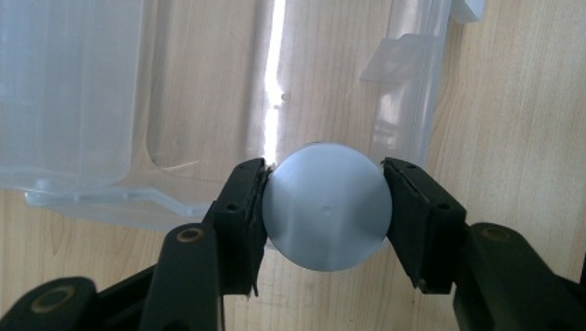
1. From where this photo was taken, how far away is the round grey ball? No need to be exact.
8 centimeters
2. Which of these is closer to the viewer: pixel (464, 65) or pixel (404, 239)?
Pixel (404, 239)
